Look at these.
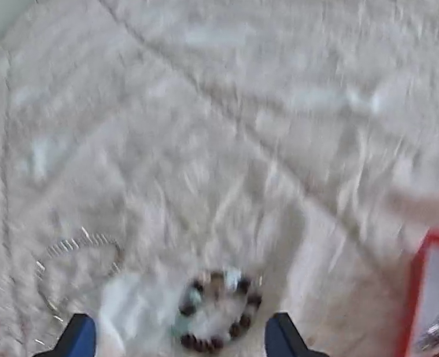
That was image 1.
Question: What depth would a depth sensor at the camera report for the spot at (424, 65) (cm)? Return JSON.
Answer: {"value_cm": 46.4}

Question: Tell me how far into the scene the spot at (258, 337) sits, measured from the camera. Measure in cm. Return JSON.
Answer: {"value_cm": 22.0}

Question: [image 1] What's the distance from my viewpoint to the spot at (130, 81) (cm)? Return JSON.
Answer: {"value_cm": 50.4}

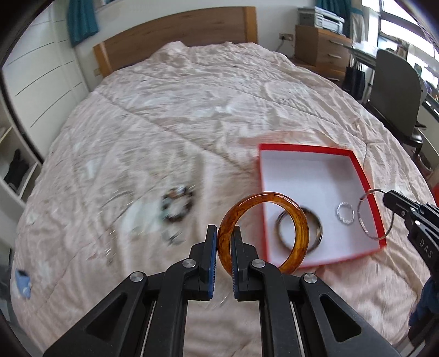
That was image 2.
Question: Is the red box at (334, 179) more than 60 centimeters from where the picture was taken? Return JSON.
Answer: {"value": false}

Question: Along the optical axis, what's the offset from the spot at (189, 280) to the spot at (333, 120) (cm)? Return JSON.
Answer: {"value_cm": 30.8}

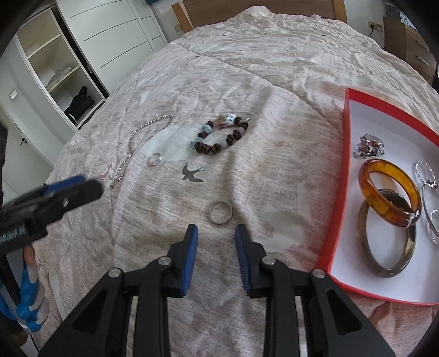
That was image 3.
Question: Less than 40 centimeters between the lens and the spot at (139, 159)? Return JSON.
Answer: {"value": true}

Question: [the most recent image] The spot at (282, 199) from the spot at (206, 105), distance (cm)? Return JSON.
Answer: {"value_cm": 18.1}

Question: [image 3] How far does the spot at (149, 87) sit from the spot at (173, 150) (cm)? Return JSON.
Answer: {"value_cm": 34.5}

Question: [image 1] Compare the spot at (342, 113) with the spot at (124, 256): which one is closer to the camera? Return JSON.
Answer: {"value": "spot at (124, 256)"}

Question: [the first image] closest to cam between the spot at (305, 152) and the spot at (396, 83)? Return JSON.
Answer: {"value": "spot at (305, 152)"}

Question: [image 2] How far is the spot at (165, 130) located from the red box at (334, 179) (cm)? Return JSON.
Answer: {"value_cm": 40.5}

